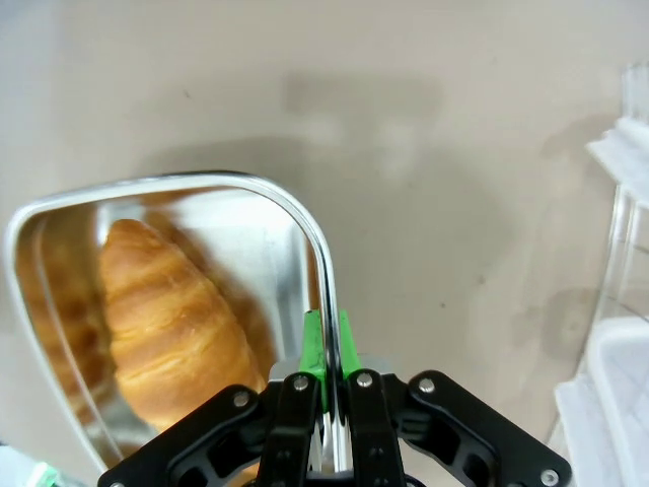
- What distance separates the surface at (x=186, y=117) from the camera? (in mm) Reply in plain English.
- The surface at (x=186, y=117) is at a depth of 183 millimetres.
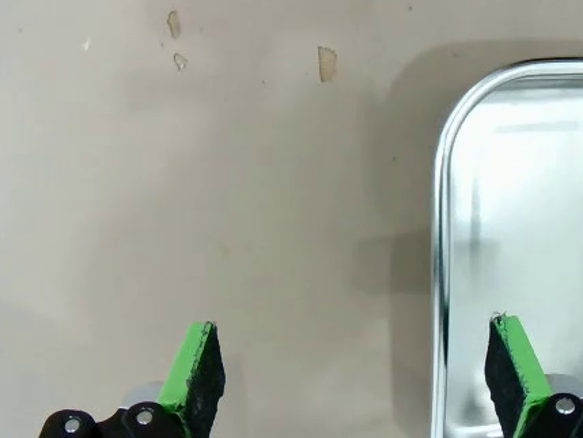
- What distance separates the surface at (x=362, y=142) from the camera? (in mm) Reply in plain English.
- The surface at (x=362, y=142) is at a depth of 173 millimetres.
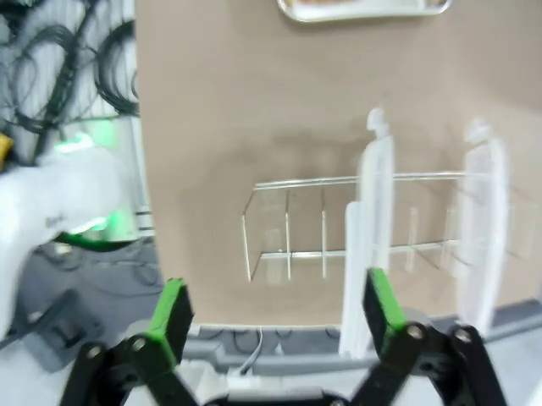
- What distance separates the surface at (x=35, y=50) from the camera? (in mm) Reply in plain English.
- The surface at (x=35, y=50) is at a depth of 446 millimetres.
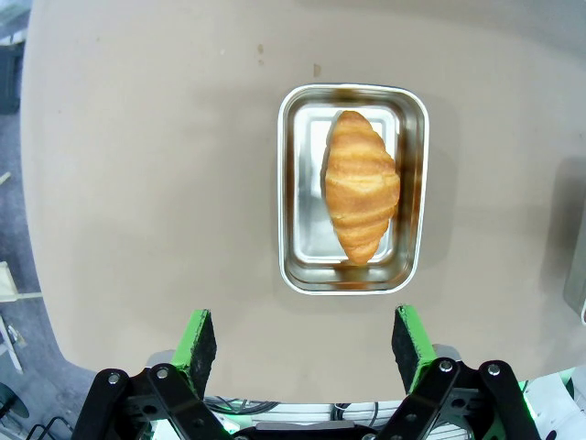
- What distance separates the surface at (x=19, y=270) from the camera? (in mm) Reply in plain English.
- The surface at (x=19, y=270) is at a depth of 1283 millimetres.
